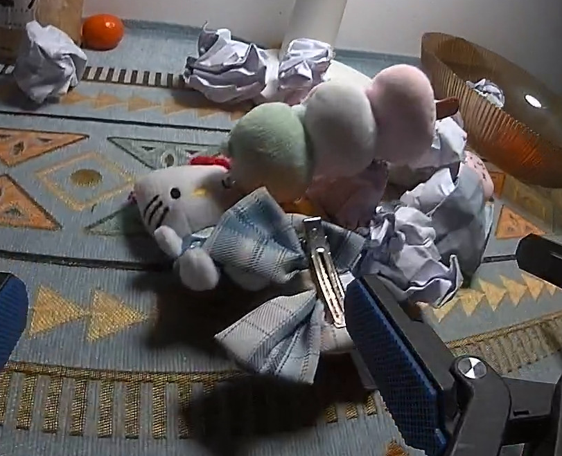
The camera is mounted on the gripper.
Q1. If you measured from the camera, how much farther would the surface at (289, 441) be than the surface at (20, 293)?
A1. 65 millimetres

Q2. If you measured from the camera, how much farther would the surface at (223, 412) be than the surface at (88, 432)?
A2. 26 millimetres

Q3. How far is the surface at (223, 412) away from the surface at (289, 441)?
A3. 31 millimetres

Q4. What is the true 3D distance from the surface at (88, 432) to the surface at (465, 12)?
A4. 576 millimetres

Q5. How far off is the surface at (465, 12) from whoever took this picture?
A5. 468 millimetres

